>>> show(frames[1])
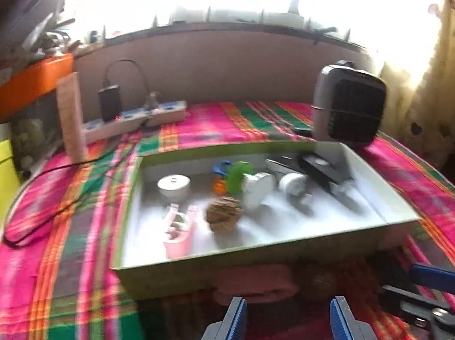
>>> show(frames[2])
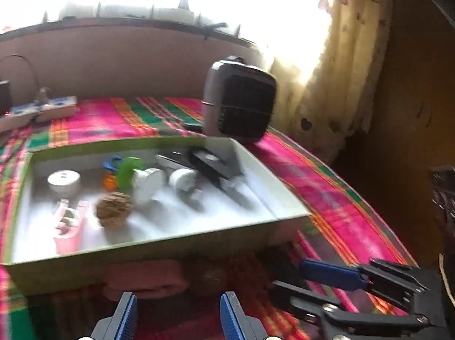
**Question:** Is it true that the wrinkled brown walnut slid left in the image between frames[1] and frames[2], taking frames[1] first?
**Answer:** Yes.

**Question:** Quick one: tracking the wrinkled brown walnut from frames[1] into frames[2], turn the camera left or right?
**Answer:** Left.

